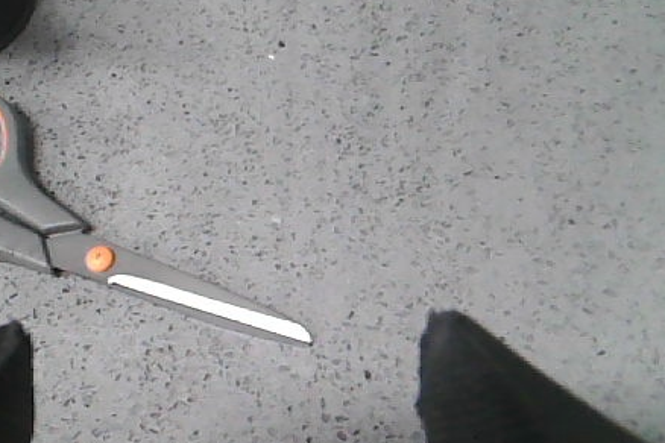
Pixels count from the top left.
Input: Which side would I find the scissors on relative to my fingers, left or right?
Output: left
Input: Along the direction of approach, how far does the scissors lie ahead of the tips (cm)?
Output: 15.9cm
